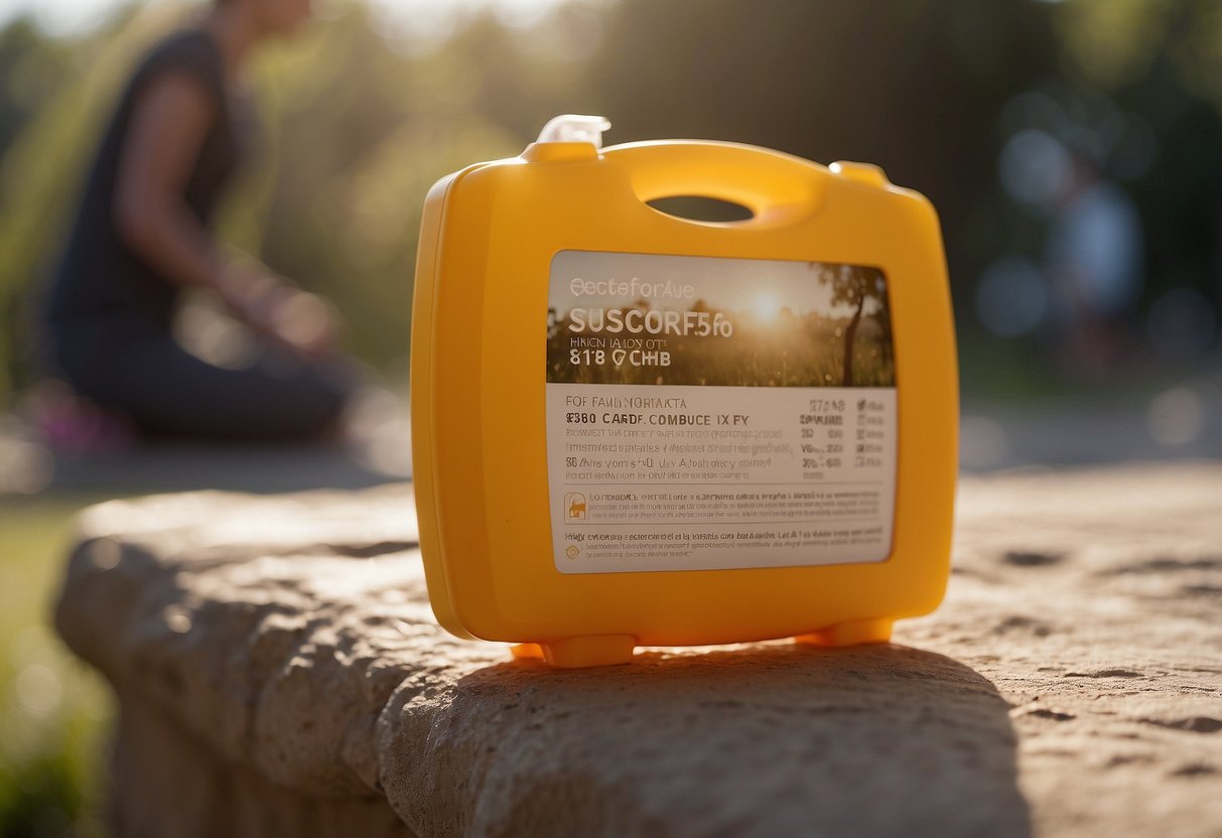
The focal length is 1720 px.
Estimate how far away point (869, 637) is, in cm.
82.5
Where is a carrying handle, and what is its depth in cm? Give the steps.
Pixel: (722, 176)
Opposite edges: (602, 156), (822, 190)
Size in pixels = √((822 − 602)² + (190 − 156)²) = 223 px
True size ≈ 10.4 cm
Distance = focal length × true size / size in pixels = 1720 × 10.4 / 223 = 80.2 cm
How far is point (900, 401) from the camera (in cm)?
81.4
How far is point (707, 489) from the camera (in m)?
0.781
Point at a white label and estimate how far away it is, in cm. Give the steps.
Pixel: (717, 412)
Opposite edges: (546, 395), (894, 431)
Size in pixels = √((894 − 546)² + (431 − 395)²) = 350 px
True size ≈ 15.9 cm
Distance = focal length × true size / size in pixels = 1720 × 15.9 / 350 = 78.1 cm
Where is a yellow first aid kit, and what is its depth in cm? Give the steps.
Pixel: (681, 400)
Opposite edges: (412, 361), (954, 439)
Size in pixels = √((954 − 412)² + (439 − 361)²) = 548 px
True size ≈ 24.8 cm
Distance = focal length × true size / size in pixels = 1720 × 24.8 / 548 = 77.8 cm
